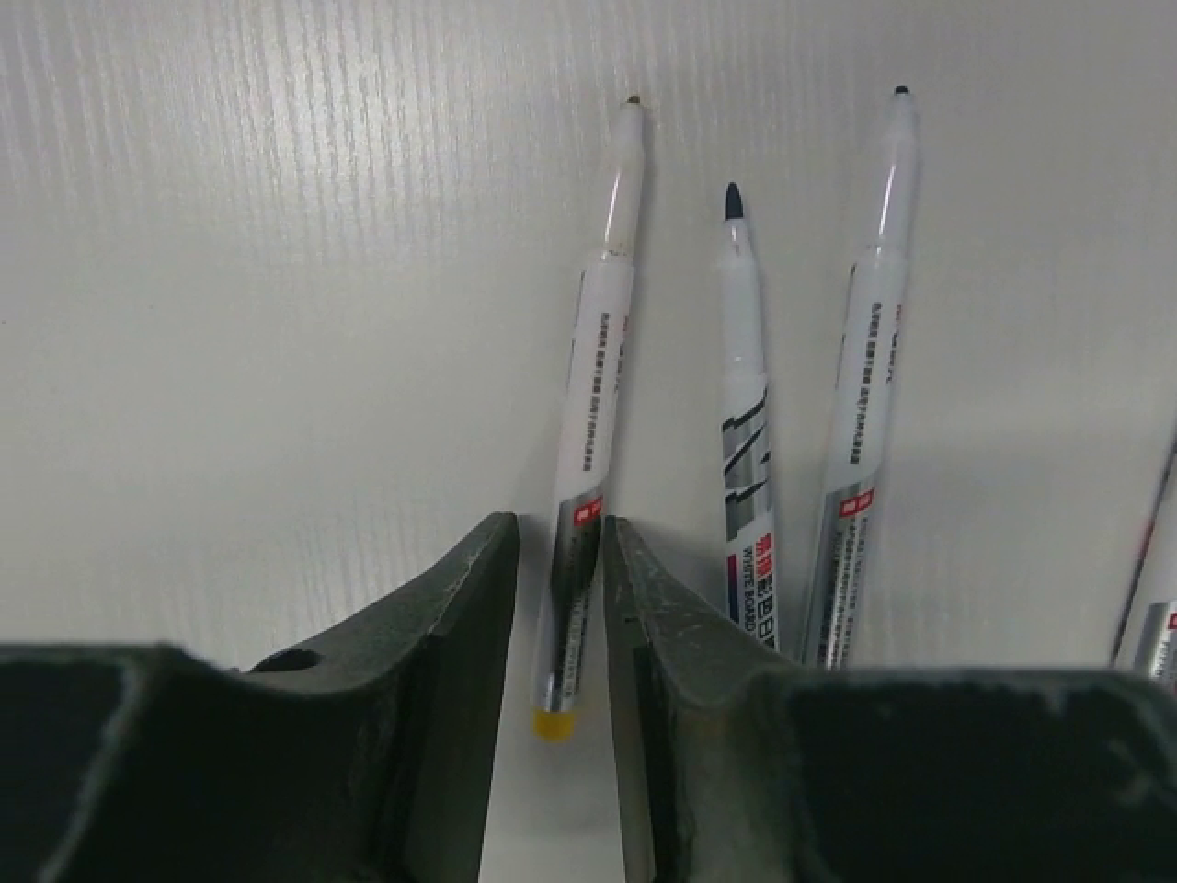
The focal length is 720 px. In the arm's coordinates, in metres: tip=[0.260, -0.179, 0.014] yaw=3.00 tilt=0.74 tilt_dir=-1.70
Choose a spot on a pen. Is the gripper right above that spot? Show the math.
Pen: pixel (607, 280)
Going straight down, the gripper lands at: (592, 537)
Error right in the image: about 0.003 m
Error up in the image: about 0.052 m
Image right, in the arm's axes = (cos(yaw), sin(yaw)) = (cos(3.00), sin(3.00)) = (-0.990, 0.141)
Image up, in the arm's axes = (-sin(yaw), cos(yaw)) = (-0.141, -0.990)
Move = error right * image right + error up * image up = 0.003 * (-0.990, 0.141) + 0.052 * (-0.141, -0.990) = (-0.010, -0.051) m
Target = tip + move = (0.260, -0.179) + (-0.010, -0.051) = (0.250, -0.230) m
Length of the move = sqrt((-0.010)^2 + (-0.051)^2) = 0.052 m
Lined up (within 0.02 m)? 0.052 >= 0.02, so no
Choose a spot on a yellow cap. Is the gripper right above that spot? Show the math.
Yellow cap: pixel (554, 725)
Going straight down, the gripper lands at: (592, 537)
Error right in the image: about -0.008 m
Error up in the image: about -0.042 m
Image right, in the arm's axes = (cos(yaw), sin(yaw)) = (cos(3.00), sin(3.00)) = (-0.990, 0.141)
Image up, in the arm's axes = (-sin(yaw), cos(yaw)) = (-0.141, -0.990)
Move = error right * image right + error up * image up = -0.008 * (-0.990, 0.141) + (-0.042) * (-0.141, -0.990) = (0.014, 0.040) m
Target = tip + move = (0.260, -0.179) + (0.014, 0.040) = (0.274, -0.139) m
Length of the move = sqrt(0.014^2 + 0.040^2) = 0.042 m
Lined up (within 0.02 m)? 0.042 >= 0.02, so no
